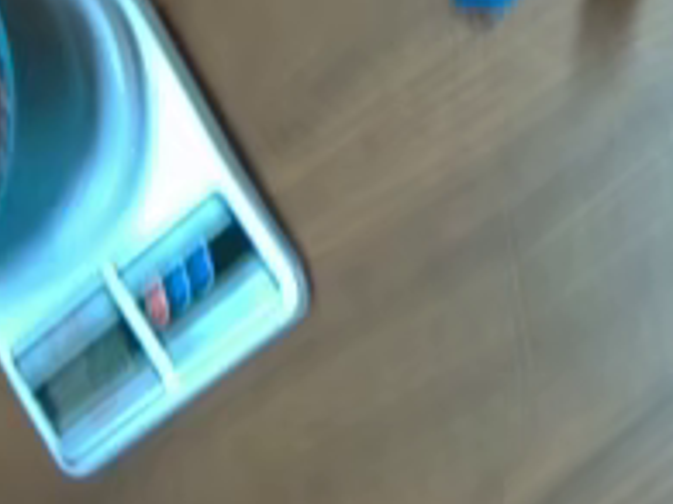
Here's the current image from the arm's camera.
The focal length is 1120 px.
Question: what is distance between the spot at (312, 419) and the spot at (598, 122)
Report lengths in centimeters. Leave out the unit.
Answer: 17.5

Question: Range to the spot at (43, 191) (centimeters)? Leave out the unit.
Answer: 45.6

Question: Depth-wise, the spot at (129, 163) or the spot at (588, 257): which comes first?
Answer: spot at (588, 257)

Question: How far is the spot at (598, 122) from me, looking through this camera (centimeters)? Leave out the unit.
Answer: 41.3

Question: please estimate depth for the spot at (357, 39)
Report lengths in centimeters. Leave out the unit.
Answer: 46.6

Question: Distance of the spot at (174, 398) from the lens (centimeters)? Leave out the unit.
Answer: 50.6

